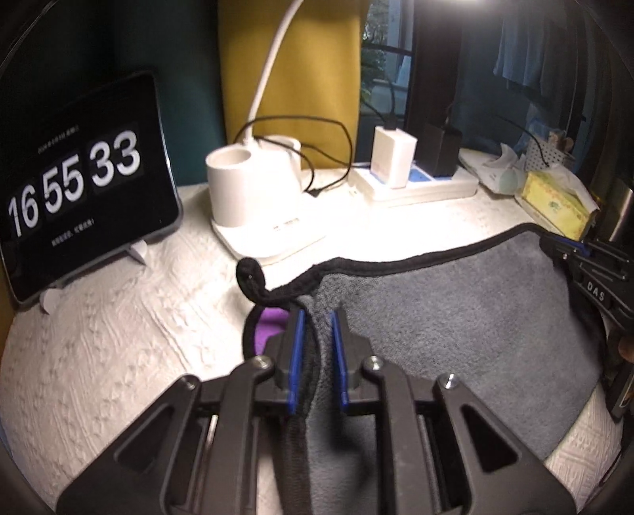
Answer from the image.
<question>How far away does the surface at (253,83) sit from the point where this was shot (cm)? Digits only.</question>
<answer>19.0</answer>
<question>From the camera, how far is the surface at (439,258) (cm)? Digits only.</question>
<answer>17.4</answer>
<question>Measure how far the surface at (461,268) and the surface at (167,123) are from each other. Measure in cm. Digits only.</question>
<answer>32.1</answer>
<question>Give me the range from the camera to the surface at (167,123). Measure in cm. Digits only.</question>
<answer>20.4</answer>
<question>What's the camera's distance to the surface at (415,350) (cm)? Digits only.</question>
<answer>11.6</answer>
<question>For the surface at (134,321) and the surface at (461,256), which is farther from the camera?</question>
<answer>surface at (461,256)</answer>
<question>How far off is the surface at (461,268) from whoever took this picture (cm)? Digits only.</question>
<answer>16.5</answer>
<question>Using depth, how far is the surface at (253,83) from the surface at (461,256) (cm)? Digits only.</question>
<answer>24.9</answer>
